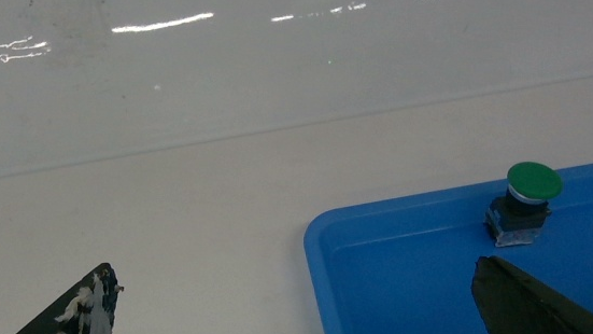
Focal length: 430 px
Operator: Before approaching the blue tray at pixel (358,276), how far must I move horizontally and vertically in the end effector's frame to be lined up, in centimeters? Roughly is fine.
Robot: 8 centimeters right, 19 centimeters down
